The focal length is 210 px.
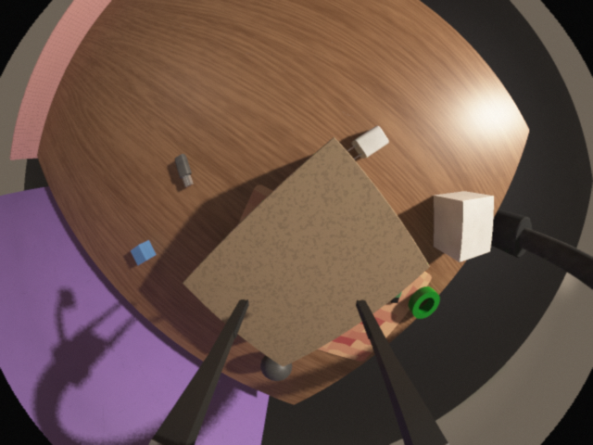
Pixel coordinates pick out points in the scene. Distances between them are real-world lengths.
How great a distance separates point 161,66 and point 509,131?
0.656 metres

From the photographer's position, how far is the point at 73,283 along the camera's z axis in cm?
31.9

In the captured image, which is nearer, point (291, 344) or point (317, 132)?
point (291, 344)

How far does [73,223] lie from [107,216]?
7.33 inches

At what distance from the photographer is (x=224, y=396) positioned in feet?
1.359

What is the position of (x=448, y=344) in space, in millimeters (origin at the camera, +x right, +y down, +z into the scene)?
(1519, 1214, 1389)

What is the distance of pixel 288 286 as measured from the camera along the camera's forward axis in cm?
19.7

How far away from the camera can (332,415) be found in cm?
168.2

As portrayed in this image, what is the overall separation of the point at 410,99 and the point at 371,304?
28.1 cm

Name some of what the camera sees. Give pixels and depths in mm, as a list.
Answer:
- ball (274, 369): 276 mm
- plug (370, 142): 223 mm
- box (309, 259): 190 mm
- cube (143, 252): 267 mm

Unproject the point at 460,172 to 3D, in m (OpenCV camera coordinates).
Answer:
(0.260, -0.078, 0.245)

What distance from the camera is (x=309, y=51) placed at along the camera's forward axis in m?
0.220

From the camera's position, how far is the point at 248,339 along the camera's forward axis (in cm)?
21.7

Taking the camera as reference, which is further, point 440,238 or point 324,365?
point 324,365

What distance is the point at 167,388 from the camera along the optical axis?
1.066 feet

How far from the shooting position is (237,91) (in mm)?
237

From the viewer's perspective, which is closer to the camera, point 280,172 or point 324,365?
point 280,172

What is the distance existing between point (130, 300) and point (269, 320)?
1.197 ft
